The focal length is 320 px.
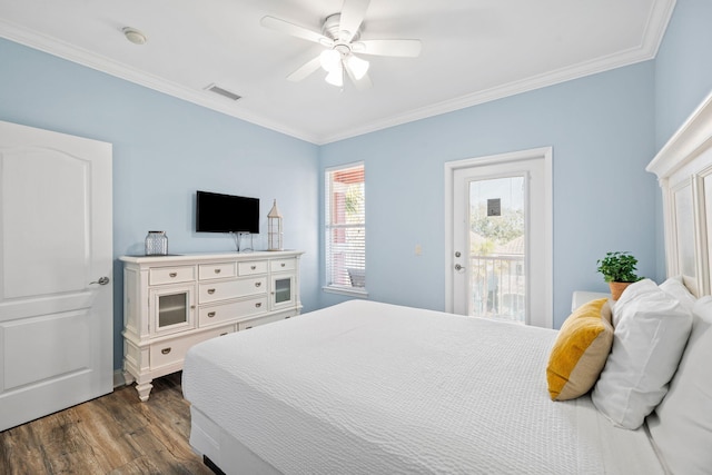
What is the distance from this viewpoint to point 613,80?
2.55 m

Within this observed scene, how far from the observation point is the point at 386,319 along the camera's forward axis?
219 cm

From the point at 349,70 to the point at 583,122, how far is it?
79.7 inches

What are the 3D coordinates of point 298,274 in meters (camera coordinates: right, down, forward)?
(-0.67, 0.43, 3.68)

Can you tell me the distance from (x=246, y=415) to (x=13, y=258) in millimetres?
2078

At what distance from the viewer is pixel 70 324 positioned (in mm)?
2346

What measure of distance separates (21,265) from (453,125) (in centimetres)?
379

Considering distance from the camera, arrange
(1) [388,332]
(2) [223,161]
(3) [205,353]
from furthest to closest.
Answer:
(2) [223,161], (1) [388,332], (3) [205,353]

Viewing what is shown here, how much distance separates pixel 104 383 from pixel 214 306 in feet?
3.11

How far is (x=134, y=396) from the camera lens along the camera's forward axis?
249cm

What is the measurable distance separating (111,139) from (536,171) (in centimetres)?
374

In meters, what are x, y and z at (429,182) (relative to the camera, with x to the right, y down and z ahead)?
(0.83, -0.61, 3.55)

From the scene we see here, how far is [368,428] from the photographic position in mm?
1014

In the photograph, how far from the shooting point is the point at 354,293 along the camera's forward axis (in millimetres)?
4191

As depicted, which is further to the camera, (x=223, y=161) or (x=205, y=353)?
(x=223, y=161)

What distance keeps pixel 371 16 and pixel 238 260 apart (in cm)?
230

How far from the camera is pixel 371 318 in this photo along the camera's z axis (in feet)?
7.27

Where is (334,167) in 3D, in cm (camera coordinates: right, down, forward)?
(-30, -98, 443)

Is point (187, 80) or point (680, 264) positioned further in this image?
point (187, 80)

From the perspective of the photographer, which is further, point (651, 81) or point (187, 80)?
point (187, 80)

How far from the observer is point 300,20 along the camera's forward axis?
2094mm

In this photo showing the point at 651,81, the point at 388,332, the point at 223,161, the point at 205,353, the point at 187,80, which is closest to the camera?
the point at 205,353

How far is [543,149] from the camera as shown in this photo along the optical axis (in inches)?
112
